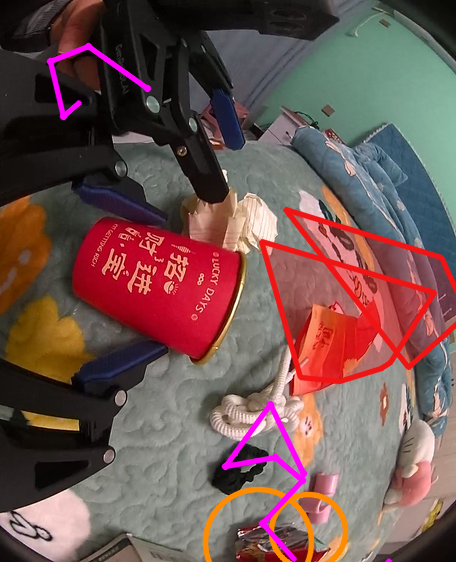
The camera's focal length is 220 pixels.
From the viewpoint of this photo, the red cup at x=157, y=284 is 9.2 centimeters away.
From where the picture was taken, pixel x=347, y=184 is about 46.3 centimeters away.
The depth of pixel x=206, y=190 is 11.2 centimeters.
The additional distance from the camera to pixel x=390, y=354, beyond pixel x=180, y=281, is 26.9 centimeters.
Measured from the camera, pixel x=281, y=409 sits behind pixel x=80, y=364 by 2.2 centimeters.
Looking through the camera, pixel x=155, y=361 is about 12.7 centimeters away.
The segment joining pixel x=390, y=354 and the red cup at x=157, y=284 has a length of 53.3 centimeters.
